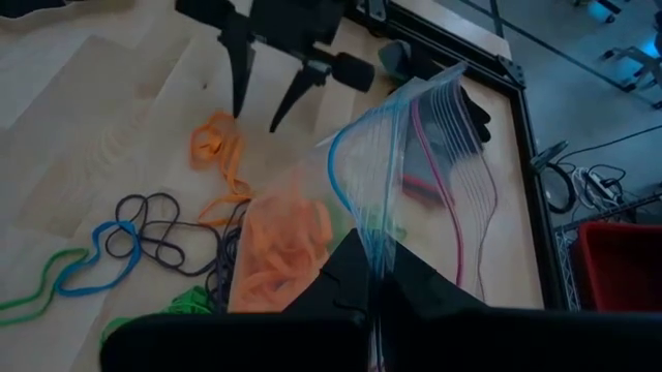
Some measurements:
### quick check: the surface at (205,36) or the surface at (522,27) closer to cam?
the surface at (205,36)

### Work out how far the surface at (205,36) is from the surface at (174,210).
9.2 inches

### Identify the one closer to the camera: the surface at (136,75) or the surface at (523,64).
the surface at (136,75)

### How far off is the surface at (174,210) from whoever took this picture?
12.0 inches

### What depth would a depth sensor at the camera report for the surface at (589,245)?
45.2 inches

